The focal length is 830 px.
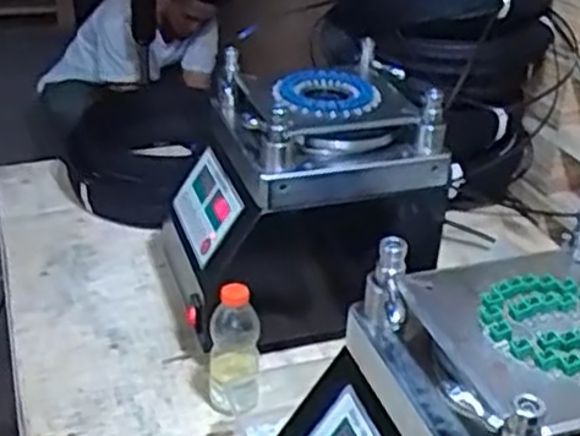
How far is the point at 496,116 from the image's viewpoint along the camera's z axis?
4.010 feet

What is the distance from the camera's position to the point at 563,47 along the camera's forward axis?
4.120 feet

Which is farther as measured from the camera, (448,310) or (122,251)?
(122,251)

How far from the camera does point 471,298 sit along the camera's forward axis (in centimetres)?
59.6

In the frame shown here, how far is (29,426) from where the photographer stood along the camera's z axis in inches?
33.34

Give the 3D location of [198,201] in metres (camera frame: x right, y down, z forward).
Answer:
(-0.111, -0.020, 1.001)

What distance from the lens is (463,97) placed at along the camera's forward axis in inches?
45.69

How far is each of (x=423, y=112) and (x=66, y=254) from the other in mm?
540

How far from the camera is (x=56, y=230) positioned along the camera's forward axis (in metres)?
1.185

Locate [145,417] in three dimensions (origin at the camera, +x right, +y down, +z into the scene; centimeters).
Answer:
(-15.0, 20.6, 86.4)

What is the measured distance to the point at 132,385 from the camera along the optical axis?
904 mm

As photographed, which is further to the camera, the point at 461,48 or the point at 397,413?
the point at 461,48

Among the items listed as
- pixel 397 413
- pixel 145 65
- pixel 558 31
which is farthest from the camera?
pixel 145 65

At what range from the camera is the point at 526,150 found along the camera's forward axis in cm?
129.0

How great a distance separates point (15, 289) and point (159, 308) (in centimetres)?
21.1

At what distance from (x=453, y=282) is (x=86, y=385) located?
0.475 metres

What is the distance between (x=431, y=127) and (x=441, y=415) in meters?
0.421

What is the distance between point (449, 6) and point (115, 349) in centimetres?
64.2

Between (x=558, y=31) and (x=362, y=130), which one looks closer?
(x=362, y=130)

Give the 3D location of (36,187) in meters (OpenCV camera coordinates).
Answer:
(-0.394, -0.047, 1.280)

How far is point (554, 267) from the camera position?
2.216ft

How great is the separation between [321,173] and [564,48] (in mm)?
583

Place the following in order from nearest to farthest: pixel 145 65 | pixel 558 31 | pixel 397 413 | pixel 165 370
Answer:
1. pixel 397 413
2. pixel 165 370
3. pixel 558 31
4. pixel 145 65
